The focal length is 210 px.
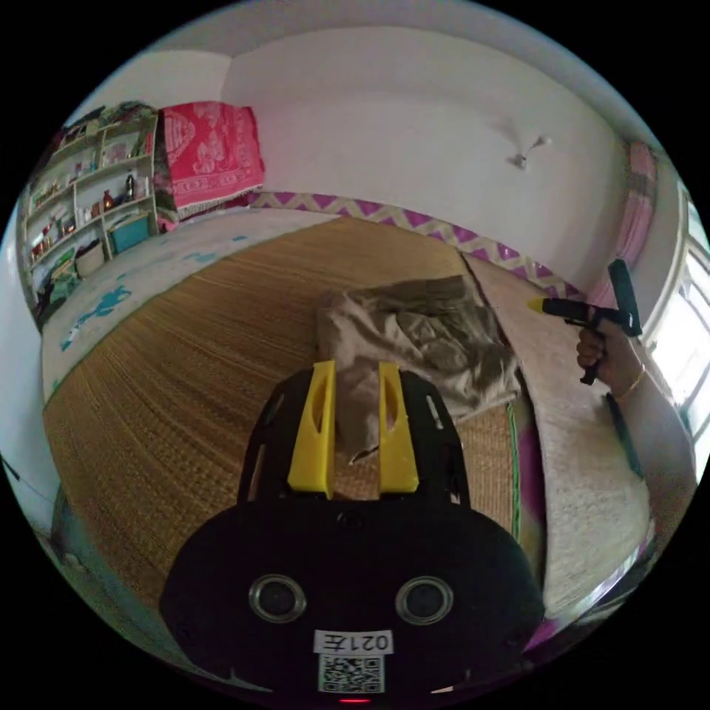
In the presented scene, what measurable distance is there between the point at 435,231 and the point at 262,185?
69.22 inches

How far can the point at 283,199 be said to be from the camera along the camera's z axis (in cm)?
158.9

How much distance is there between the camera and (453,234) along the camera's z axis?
59.70 inches

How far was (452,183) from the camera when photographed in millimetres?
1239

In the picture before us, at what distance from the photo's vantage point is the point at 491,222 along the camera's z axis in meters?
1.351

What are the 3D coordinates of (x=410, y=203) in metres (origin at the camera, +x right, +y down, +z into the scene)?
(0.444, -1.348, 1.447)

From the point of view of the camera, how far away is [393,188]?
4.586 ft

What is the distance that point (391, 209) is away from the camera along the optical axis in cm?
151.4

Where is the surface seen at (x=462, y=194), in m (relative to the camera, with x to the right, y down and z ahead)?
(0.867, -1.393, 1.277)

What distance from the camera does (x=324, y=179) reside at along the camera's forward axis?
143.3cm

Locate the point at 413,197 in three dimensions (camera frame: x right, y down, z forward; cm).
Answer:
(46.6, -138.3, 141.3)

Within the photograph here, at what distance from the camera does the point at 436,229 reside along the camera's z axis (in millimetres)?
1532

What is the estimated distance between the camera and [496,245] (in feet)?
4.792
